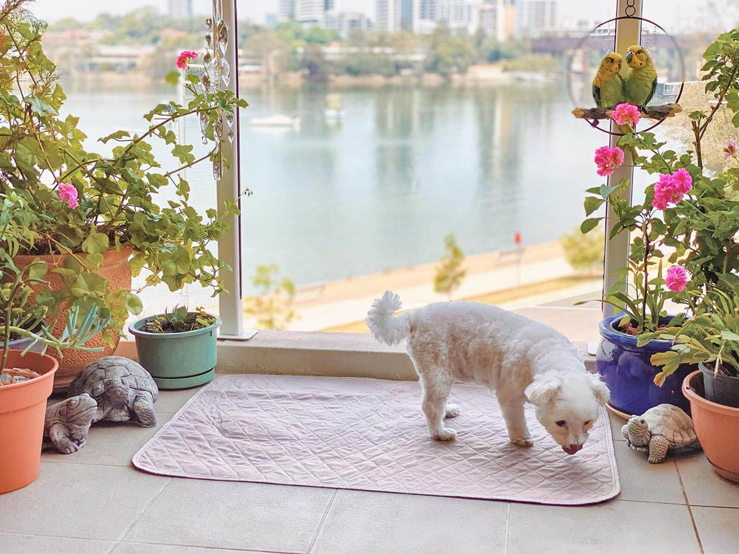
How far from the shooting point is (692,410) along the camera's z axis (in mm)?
2222

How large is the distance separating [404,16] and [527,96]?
293 centimetres

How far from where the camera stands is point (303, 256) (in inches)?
609

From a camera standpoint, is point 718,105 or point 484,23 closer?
point 718,105

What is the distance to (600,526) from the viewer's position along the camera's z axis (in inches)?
77.5

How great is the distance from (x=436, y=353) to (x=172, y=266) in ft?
2.91

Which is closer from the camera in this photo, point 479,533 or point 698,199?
point 479,533

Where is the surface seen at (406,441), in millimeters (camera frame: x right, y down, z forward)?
(113, 498, 2473)

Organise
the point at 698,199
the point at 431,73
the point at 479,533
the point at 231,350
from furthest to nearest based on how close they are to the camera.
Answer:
the point at 431,73 → the point at 231,350 → the point at 698,199 → the point at 479,533

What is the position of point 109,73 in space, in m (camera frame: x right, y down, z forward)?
(-4.54, -3.57, 14.32)

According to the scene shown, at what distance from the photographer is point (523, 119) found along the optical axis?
1637 cm

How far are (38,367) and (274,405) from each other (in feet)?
2.64

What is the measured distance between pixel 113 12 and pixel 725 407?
39.8 ft

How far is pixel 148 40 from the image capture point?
1200 centimetres

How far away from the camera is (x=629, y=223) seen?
2.51 metres

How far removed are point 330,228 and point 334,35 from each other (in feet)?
12.0

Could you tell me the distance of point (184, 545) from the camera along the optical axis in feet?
6.19

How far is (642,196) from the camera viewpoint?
288 centimetres

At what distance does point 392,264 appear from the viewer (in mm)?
15968

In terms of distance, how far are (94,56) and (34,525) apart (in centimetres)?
1186

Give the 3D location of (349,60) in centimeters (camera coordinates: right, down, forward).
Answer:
(-38, -406, 1534)

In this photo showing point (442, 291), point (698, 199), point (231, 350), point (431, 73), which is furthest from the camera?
point (431, 73)

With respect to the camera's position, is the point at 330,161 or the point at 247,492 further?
the point at 330,161
